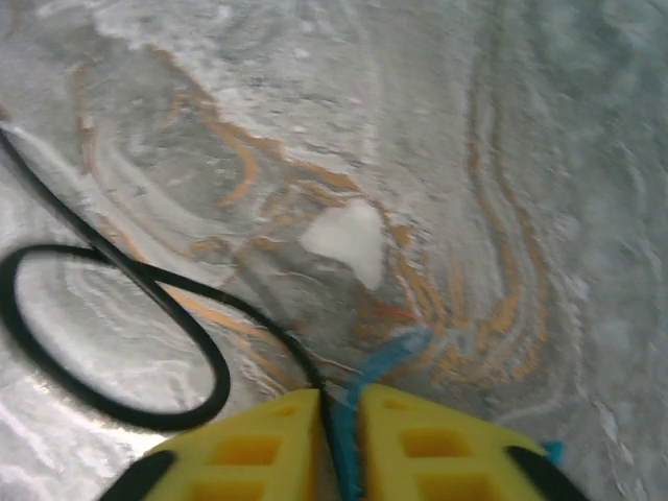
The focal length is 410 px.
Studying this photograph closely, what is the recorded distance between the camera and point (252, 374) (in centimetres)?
9.6

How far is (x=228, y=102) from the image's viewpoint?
0.10 m

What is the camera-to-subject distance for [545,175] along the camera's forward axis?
100 millimetres

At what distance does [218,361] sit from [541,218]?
86mm

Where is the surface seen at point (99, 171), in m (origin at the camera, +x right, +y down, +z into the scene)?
(-0.057, -0.019, 0.098)

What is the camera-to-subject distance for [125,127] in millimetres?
98

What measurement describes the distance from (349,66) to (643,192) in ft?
0.26

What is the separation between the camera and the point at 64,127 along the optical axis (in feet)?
0.32

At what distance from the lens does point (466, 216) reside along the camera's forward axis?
0.10m

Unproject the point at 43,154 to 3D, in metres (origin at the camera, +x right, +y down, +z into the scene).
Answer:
(-0.071, -0.023, 0.097)

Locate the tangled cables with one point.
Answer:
[391,353]

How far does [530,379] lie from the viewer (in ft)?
0.32

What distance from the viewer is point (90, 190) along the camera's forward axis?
0.319 ft

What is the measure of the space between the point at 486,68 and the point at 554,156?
2.8 cm

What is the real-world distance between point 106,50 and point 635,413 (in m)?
0.16
